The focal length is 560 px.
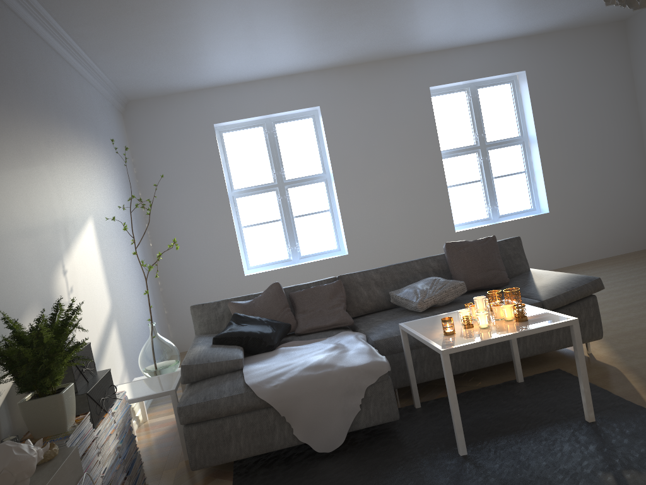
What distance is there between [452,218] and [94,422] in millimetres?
5014

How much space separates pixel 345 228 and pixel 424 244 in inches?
37.9

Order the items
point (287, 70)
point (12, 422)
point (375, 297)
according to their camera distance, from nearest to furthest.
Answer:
point (12, 422)
point (375, 297)
point (287, 70)

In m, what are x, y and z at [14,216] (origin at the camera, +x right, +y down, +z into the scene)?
(-1.45, -0.16, 2.62)

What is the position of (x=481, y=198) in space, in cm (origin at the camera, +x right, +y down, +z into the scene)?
(195, -65, 689)

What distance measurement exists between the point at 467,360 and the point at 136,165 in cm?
425

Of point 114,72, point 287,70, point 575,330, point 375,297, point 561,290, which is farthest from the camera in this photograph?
point 287,70

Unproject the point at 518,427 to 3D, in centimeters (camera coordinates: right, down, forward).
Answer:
(95, 86, 272)

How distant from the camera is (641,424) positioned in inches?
99.4

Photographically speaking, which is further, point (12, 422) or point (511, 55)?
point (511, 55)

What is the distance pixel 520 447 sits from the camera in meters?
2.53

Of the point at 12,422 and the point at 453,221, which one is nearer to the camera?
the point at 12,422

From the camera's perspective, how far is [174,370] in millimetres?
3758

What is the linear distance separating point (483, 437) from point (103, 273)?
276 centimetres

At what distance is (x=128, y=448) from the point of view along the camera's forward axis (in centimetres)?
277

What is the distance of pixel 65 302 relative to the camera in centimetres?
308

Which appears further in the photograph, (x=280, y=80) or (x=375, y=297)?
(x=280, y=80)

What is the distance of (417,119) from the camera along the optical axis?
21.3ft

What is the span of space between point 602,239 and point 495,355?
4.26m

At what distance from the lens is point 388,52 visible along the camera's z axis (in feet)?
20.0

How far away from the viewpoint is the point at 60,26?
3.78m

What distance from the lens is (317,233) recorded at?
663cm

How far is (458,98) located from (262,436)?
5.25 m
